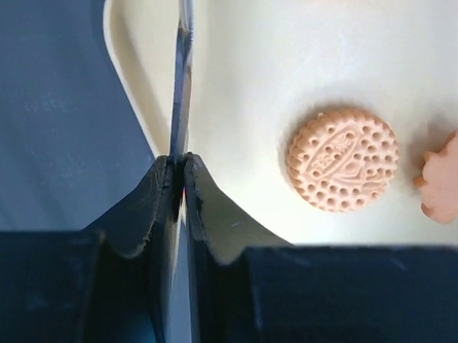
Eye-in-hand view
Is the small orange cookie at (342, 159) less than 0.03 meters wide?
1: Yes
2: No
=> 2
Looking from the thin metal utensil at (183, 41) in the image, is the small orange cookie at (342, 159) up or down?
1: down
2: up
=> 1
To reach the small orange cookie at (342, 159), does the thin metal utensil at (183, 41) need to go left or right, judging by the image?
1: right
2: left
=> 1
